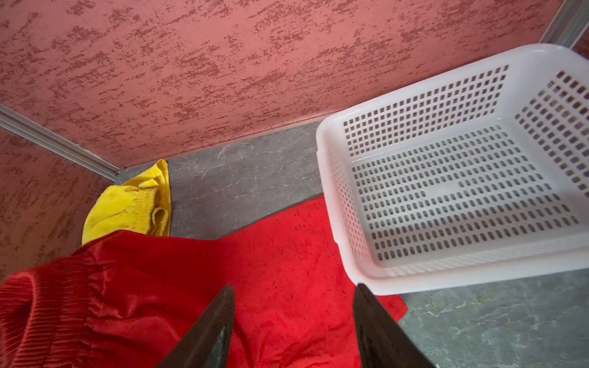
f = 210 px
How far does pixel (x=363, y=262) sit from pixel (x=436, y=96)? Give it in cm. Around 28.1 centimetres
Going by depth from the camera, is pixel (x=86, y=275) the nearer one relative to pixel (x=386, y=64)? Yes
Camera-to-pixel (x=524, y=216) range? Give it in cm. Around 29.5 centimetres
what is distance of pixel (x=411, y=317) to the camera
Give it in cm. Around 28.9 centimetres
